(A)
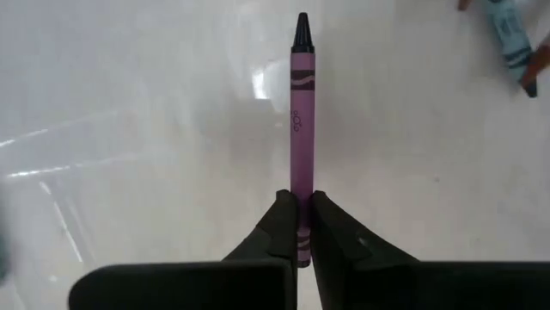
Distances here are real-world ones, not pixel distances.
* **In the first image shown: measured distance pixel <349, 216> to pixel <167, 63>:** 5 inches
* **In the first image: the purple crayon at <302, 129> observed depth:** 4 inches
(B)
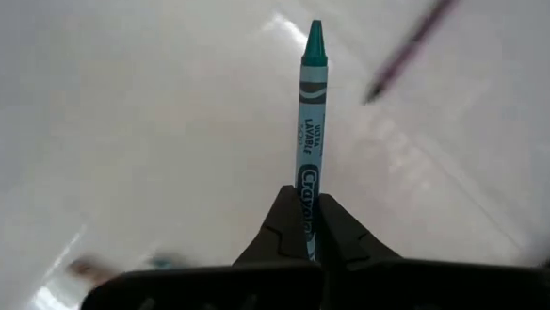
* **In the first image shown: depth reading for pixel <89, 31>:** 6 inches
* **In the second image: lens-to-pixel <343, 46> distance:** 7 inches
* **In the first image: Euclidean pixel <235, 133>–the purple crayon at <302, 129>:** 2 inches
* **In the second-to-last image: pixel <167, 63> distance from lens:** 6 inches
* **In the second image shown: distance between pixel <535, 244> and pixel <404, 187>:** 4 inches
